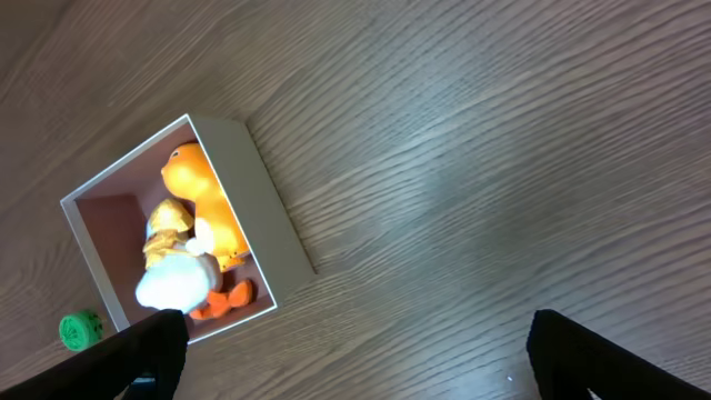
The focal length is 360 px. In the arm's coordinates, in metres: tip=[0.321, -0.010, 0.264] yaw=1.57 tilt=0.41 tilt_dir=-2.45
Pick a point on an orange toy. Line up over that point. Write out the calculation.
Orange toy: at (189, 176)
Where the gripper would land: (427, 203)
Error right in the picture: about -0.231 m
Error up in the picture: about 0.026 m
Picture right, in the arm's axes = (cos(yaw), sin(yaw)) = (cos(1.57), sin(1.57)) = (0.001, 1.000)
Picture up, in the arm's axes = (-sin(yaw), cos(yaw)) = (-1.000, 0.001)
Move = error right * picture right + error up * picture up = -0.231 * (0.001, 1.000) + 0.026 * (-1.000, 0.001) = (-0.026, -0.231) m
New position = tip + move = (0.321, -0.010) + (-0.026, -0.231) = (0.295, -0.241) m
Length of the move = sqrt((-0.026)^2 + (-0.231)^2) = 0.232 m
Lined up before the move (within 0.02 m)? 0.232 >= 0.02, so no
